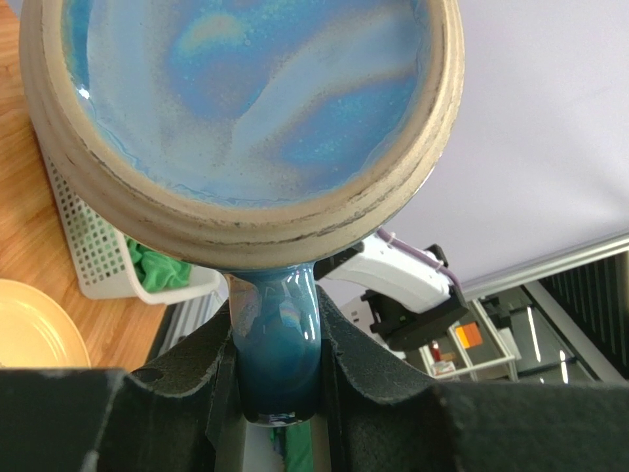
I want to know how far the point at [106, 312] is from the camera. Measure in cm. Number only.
57.3

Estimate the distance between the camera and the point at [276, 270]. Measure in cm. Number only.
8.2

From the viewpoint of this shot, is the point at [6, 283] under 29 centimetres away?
No

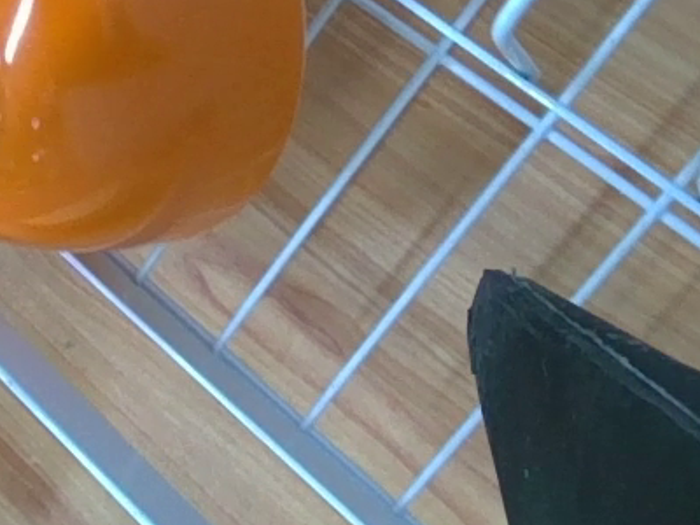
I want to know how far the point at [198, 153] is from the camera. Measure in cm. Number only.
20.5

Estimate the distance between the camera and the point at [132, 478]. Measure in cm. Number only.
20.2

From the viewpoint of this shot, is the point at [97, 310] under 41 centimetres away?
Yes

